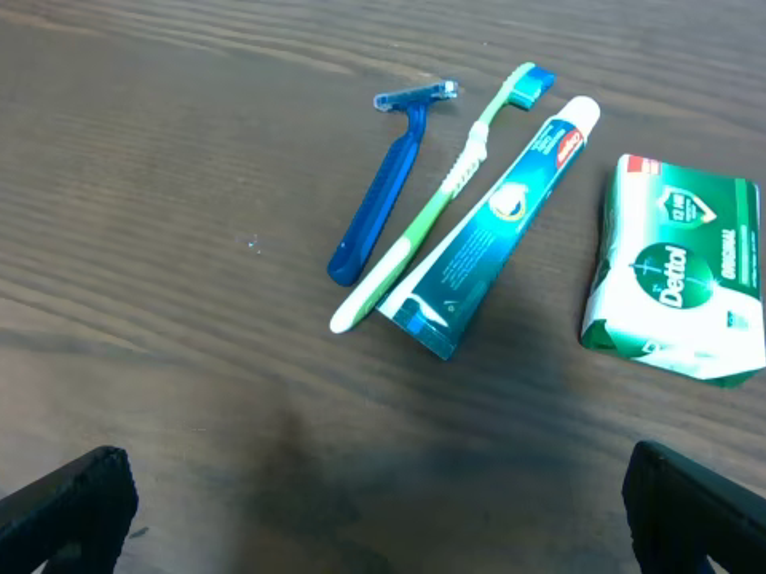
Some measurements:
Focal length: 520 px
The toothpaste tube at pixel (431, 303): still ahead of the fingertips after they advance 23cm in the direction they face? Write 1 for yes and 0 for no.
0
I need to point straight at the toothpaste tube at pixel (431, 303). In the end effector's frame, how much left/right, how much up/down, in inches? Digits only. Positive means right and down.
[1.0, 0.8]
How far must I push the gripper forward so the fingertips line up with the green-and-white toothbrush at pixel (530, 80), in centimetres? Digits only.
21.7
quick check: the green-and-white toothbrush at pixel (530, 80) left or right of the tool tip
right
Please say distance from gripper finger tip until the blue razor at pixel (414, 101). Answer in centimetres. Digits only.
22.0
